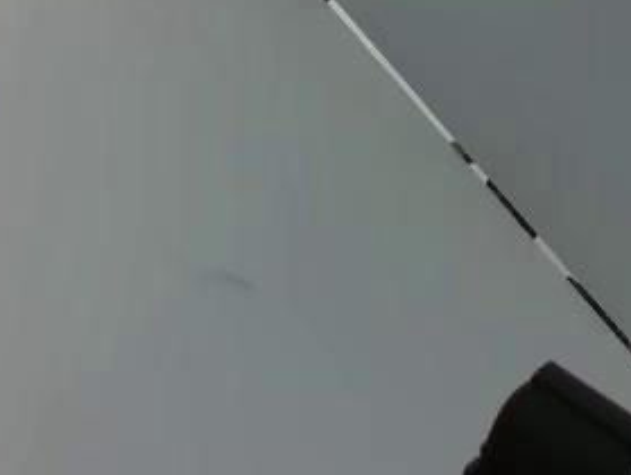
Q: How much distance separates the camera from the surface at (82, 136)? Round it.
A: 82 cm.
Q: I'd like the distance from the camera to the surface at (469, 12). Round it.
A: 76 cm.
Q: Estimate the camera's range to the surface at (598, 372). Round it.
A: 82 cm.
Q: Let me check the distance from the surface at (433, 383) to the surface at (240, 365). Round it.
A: 11 cm.
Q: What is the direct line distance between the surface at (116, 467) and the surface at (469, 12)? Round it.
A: 32 cm.
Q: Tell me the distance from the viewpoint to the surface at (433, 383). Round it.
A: 81 cm.
